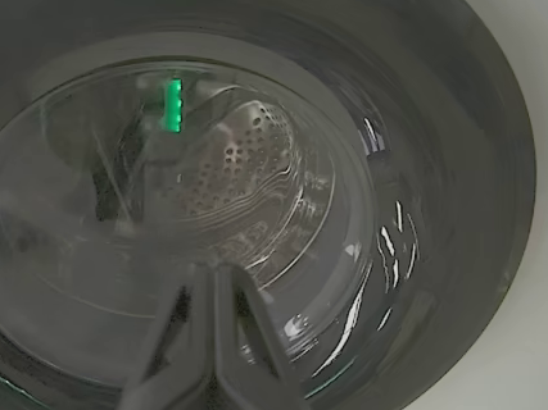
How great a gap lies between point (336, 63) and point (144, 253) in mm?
220

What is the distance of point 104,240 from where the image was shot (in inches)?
18.96

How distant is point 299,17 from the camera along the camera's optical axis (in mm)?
357

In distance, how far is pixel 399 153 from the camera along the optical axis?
42.5 centimetres

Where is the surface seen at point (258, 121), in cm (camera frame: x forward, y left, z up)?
(46.1, 1.4, 6.1)

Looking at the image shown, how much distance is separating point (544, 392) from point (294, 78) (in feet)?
1.387

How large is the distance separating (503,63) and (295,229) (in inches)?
7.99

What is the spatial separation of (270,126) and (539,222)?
22.5 centimetres

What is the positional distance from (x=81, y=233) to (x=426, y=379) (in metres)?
0.303

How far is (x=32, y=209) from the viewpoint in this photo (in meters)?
0.441

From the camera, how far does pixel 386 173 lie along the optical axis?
0.441m

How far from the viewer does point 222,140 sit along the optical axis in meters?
0.463

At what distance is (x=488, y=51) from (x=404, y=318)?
8.32 inches

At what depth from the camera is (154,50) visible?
1.204ft

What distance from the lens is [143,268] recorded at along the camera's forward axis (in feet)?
1.659

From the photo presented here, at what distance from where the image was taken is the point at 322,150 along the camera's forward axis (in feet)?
1.544

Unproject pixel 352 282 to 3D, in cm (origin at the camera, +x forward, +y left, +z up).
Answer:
(52.0, -6.0, -6.2)

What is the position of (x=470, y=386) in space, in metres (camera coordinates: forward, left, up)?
(0.603, -0.178, -0.168)
